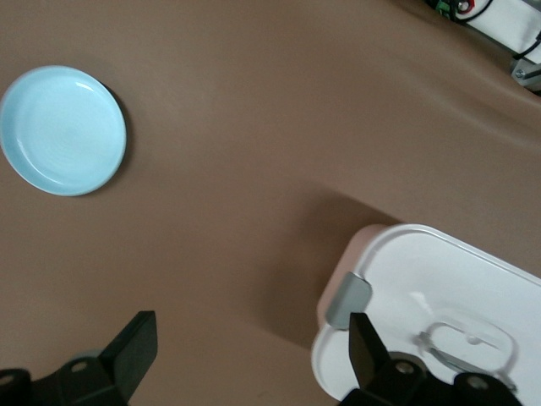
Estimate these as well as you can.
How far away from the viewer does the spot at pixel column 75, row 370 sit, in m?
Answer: 0.102 m
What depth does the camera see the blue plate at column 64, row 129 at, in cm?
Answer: 49.2 cm
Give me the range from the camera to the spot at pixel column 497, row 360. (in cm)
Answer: 38.8 cm
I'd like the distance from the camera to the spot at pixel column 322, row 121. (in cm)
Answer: 49.9 cm
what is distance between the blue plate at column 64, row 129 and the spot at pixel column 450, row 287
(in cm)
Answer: 57.2 cm
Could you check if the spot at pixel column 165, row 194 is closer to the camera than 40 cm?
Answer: nope
